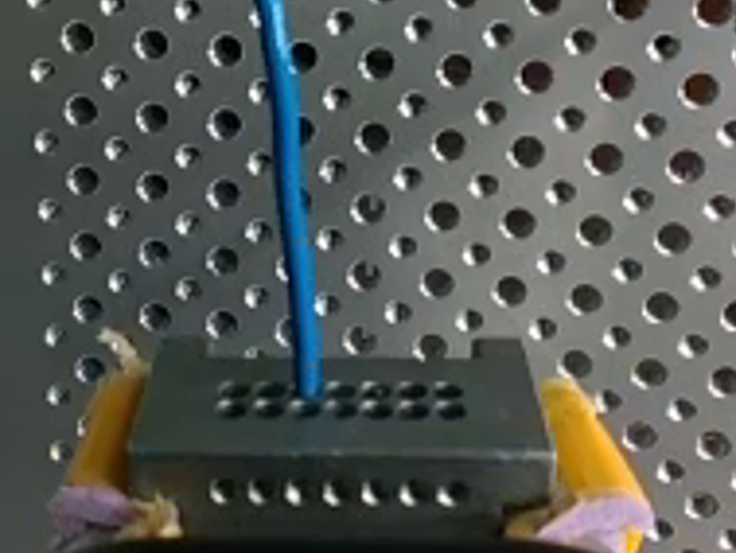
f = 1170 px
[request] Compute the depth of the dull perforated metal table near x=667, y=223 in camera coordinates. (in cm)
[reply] 30.9 cm.
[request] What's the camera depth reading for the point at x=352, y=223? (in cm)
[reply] 31.9 cm.
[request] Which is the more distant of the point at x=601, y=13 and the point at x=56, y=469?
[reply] The point at x=56, y=469.
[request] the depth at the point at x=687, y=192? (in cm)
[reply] 30.5 cm.
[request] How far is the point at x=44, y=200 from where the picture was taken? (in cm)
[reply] 32.7 cm.
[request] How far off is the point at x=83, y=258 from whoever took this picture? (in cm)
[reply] 33.3 cm.
